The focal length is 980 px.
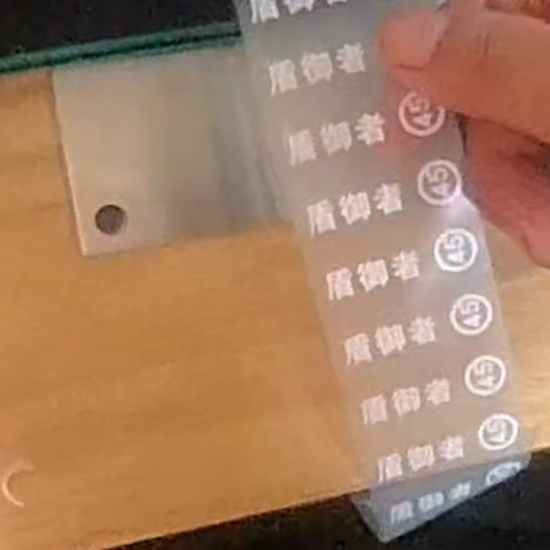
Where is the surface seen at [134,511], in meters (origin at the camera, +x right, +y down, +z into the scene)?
(-0.033, 0.056, 0.239)

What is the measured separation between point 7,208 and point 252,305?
0.204 feet

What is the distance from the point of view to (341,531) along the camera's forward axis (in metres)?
0.387

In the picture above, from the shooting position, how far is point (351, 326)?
22.8 cm

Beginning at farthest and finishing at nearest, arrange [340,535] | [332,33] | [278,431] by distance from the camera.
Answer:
[340,535]
[278,431]
[332,33]

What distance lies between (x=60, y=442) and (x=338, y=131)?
0.098 metres

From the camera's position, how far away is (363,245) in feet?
0.732

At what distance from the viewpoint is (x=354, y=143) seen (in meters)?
0.218

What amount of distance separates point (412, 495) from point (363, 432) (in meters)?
0.024

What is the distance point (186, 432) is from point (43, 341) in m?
0.040

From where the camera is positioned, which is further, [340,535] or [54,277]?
[340,535]

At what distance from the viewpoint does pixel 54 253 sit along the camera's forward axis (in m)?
0.237

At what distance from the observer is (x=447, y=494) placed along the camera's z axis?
0.250 m

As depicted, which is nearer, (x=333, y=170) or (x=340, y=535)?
(x=333, y=170)

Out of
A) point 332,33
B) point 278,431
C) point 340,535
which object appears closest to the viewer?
point 332,33

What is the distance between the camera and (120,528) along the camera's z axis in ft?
0.783

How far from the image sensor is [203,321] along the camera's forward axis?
0.239 metres

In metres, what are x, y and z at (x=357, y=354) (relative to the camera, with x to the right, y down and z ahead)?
(0.019, 0.019, 0.230)

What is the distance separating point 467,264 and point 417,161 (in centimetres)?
2.7

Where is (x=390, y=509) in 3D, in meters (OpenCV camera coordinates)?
(0.029, 0.059, 0.249)

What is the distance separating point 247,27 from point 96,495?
11.5 centimetres

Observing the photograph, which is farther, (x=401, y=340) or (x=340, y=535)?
(x=340, y=535)

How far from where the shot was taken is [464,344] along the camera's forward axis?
23.2 cm
